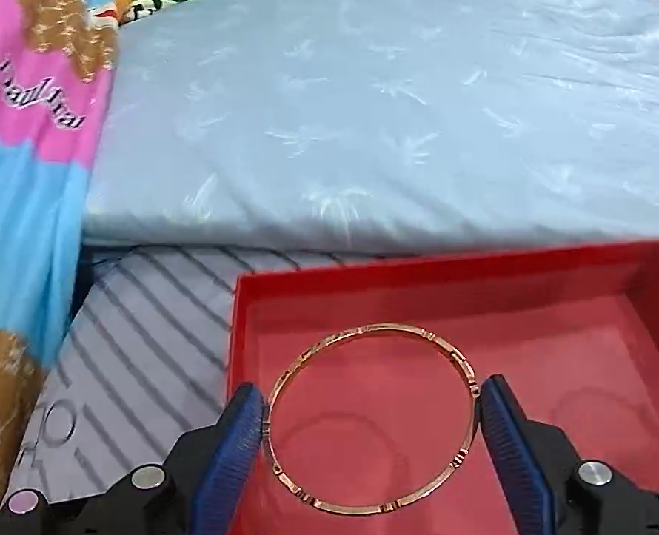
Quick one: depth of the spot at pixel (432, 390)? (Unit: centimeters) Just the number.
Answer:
21.5
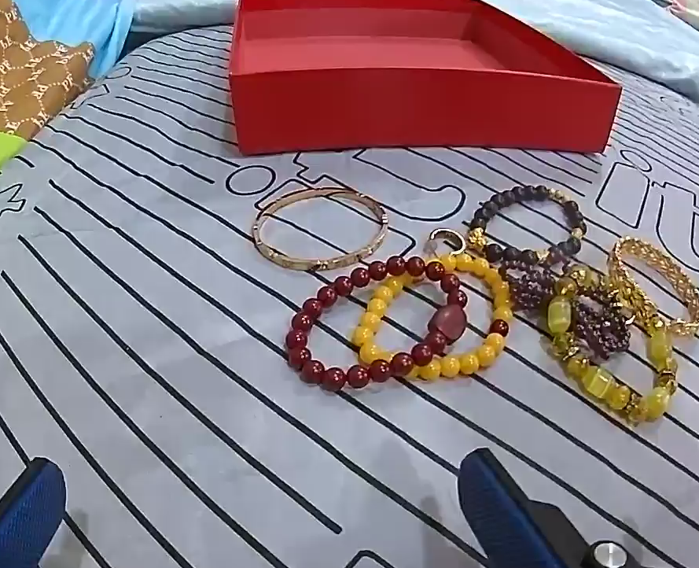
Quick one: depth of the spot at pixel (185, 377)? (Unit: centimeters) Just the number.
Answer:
15.8
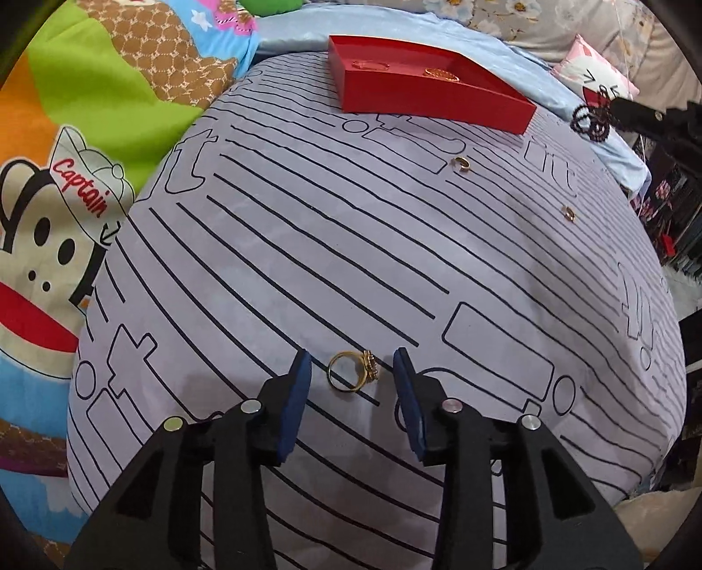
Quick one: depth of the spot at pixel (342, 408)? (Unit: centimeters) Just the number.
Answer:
11.6
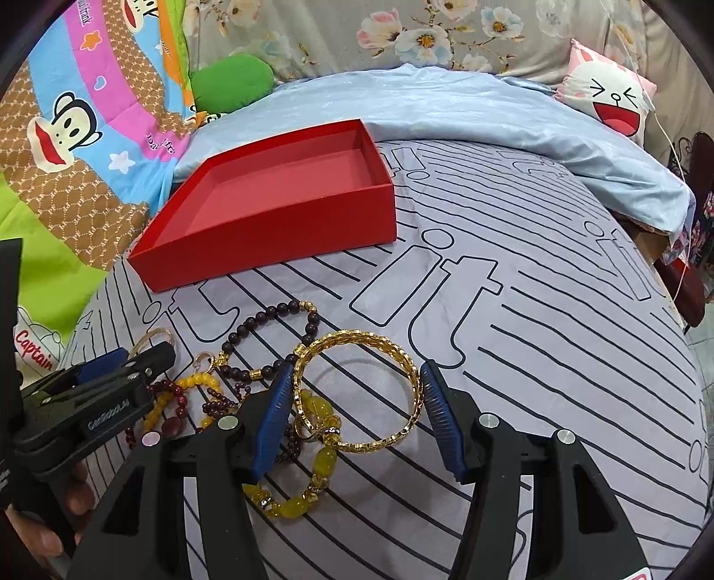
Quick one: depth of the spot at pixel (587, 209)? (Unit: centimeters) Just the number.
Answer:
21.9
